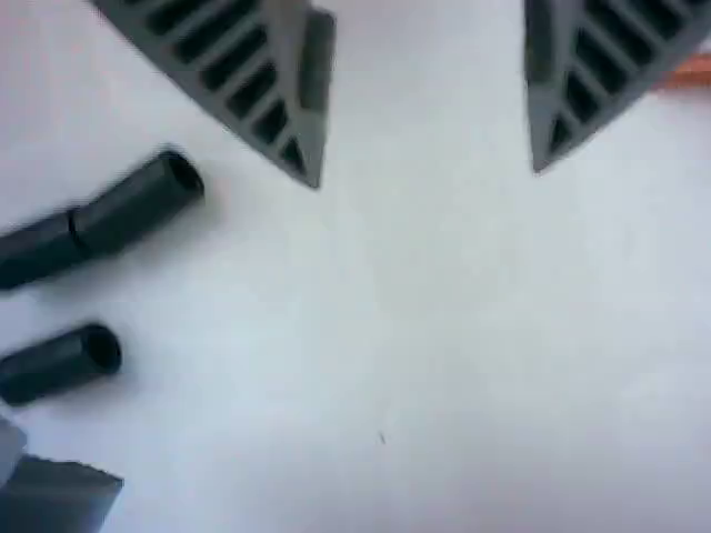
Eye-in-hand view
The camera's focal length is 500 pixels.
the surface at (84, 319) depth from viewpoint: 247mm.
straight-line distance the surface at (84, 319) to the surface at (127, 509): 95mm.
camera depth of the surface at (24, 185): 243mm.
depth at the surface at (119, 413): 250mm.
